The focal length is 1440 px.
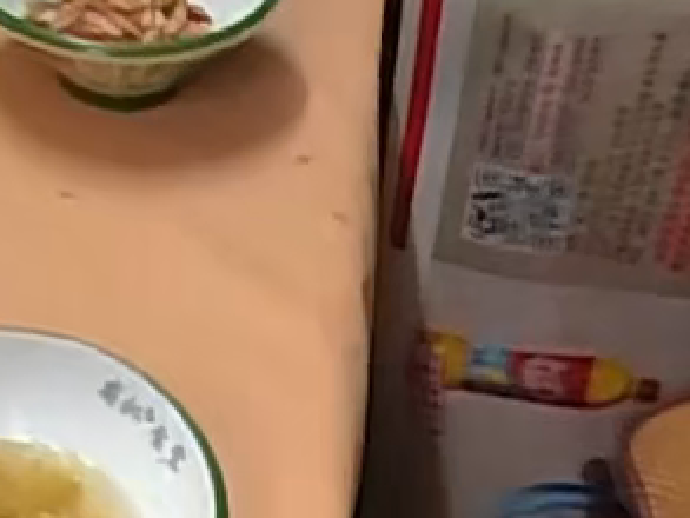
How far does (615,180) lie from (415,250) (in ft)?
0.506

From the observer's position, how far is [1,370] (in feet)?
1.965

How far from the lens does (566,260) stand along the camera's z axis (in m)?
1.094

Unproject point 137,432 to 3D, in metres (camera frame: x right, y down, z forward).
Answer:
(-0.085, 0.071, 0.589)

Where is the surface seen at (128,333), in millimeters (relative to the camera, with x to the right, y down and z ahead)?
(-130, 45, 864)

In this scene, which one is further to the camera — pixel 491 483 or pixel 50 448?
pixel 491 483

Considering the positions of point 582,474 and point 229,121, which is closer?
point 229,121

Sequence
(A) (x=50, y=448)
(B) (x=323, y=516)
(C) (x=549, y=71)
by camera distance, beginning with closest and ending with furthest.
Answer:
(A) (x=50, y=448) < (B) (x=323, y=516) < (C) (x=549, y=71)

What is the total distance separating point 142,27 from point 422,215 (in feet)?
0.967

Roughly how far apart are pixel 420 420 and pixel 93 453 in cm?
64.1

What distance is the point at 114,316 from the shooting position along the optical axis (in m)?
0.861

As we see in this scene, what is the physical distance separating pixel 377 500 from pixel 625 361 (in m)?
0.255

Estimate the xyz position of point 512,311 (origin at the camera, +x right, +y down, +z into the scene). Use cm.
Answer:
(12.7, 4.1, 113.2)

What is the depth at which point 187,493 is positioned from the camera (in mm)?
564

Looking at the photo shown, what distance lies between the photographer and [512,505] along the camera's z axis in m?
1.270

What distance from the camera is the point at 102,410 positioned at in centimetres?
59.8

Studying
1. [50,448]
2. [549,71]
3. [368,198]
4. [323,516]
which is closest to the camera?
[50,448]

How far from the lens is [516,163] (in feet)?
3.446

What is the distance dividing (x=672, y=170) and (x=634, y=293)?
0.109 meters

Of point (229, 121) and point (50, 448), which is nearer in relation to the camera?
point (50, 448)

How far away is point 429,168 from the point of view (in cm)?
105.7

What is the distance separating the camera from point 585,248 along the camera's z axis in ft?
3.572

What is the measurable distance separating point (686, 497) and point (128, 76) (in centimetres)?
43.5
